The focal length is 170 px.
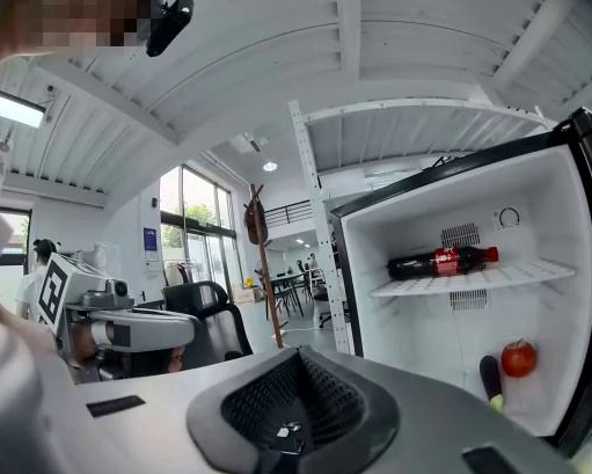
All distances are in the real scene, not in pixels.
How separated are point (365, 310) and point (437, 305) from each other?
22.1 cm

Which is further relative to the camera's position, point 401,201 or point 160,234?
point 160,234

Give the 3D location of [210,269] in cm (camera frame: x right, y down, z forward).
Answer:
(-242.4, 87.3, 460.4)

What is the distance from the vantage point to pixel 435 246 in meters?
0.356

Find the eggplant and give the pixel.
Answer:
(490, 379)

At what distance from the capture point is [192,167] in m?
4.627

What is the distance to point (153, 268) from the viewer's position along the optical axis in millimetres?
2746

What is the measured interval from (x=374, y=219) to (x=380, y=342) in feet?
0.862

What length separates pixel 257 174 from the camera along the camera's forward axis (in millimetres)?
6409

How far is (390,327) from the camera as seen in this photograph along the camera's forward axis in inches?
13.78

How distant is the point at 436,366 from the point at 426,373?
0.112ft

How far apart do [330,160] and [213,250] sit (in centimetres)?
473.5

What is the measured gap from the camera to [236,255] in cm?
608.2

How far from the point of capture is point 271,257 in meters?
6.302

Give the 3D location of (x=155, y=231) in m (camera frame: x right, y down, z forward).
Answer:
(-2.798, -0.187, 3.002)

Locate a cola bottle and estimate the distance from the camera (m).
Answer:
(440,263), 0.290 m

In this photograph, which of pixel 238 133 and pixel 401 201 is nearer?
pixel 401 201

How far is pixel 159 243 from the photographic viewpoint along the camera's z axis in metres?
3.019

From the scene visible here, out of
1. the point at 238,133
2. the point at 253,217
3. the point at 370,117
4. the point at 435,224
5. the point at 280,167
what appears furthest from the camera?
the point at 280,167

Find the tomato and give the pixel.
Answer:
[517,359]
